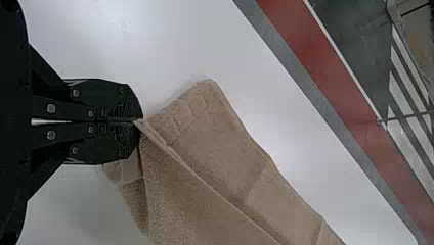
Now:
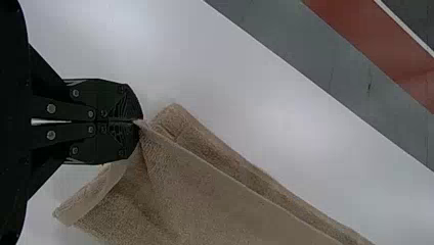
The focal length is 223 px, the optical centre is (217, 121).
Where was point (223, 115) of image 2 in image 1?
[244, 103]
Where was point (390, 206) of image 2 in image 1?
[346, 206]
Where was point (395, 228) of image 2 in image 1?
[348, 223]
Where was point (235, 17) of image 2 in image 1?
hidden
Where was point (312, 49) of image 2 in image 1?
hidden
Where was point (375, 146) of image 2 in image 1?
[341, 157]
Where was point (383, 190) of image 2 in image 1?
[343, 192]
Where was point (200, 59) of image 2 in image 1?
[232, 55]
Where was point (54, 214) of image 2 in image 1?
hidden
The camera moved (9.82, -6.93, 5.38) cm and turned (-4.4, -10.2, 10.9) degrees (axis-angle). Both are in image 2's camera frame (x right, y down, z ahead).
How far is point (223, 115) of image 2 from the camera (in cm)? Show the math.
In image 1: (244, 103)
Lens distortion: small
Without the rotation = (244, 103) rotated by (4.4, 10.2, -10.9) degrees = (280, 76)
Parallax in x = 280 - 223 = 57 px
Pixels from centre = 280 - 217 = 63 px
Depth = (focal length * move right - pixels from centre * move ahead) / parallax = (223 * 9.82 - 63 * 5.38) / 57 = (2189.86 - 338.94) / 57 = 1850.92 / 57 = 32.5 cm
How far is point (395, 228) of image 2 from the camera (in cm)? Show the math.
In image 1: (348, 223)
Lens distortion: small
Without the rotation = (348, 223) rotated by (4.4, 10.2, -10.9) degrees = (421, 183)
Parallax in y = 183 - 228 = -45 px
Pixels from centre = 183 - 121 = 62 px
Depth = (focal length * move down - pixels from centre * move ahead) / parallax = (223 * (-6.93) - 62 * 5.38) / (-45) = (-1545.39 - 333.56) / (-45) = -1878.95 / (-45) = 41.8 cm
